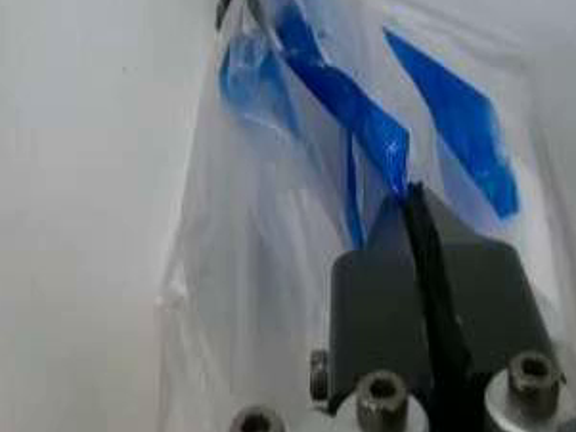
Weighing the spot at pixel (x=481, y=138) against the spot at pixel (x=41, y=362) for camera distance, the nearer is the spot at pixel (x=481, y=138).
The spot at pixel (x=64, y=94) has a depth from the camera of 0.477 m.
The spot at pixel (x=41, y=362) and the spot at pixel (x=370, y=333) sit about 0.514 m from each other.
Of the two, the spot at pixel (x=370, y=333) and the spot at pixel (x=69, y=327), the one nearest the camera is the spot at pixel (x=370, y=333).
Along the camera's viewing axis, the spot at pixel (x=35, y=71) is 0.484 m out.
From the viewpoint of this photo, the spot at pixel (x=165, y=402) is 0.501 m away.
